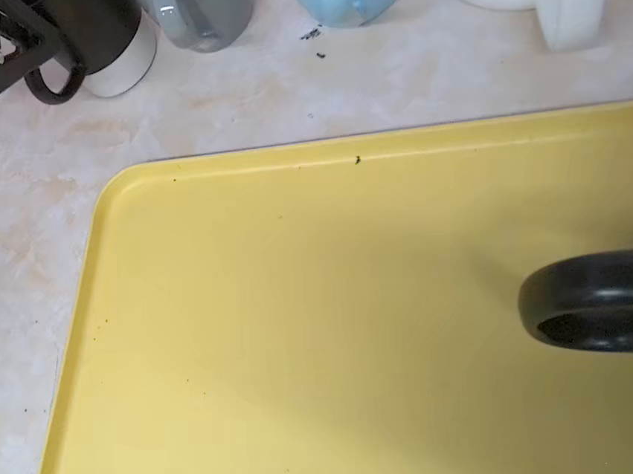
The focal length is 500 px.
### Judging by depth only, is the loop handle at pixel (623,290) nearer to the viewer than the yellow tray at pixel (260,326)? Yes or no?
yes

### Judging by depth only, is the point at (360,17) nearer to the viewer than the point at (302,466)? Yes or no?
no

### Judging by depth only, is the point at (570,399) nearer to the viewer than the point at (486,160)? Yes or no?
yes

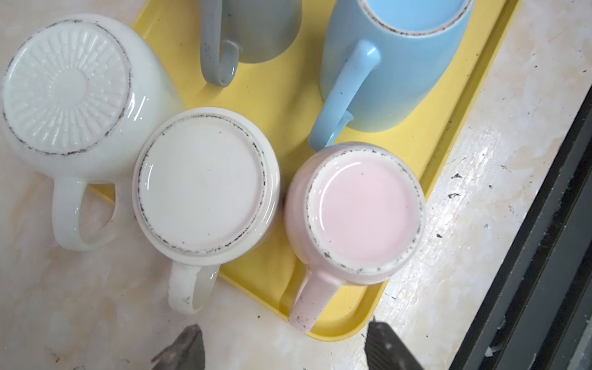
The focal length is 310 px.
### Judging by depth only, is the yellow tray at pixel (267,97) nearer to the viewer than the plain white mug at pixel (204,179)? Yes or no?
no

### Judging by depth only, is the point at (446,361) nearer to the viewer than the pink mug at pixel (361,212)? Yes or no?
no

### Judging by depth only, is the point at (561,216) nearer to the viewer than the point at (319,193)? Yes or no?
no

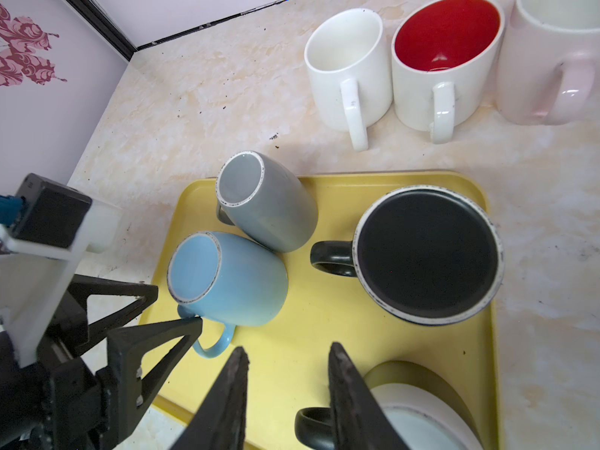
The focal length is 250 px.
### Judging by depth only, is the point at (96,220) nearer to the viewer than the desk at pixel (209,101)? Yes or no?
yes

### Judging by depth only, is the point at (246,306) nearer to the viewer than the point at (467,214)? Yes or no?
no

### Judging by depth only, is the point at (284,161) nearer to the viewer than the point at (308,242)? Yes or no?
no

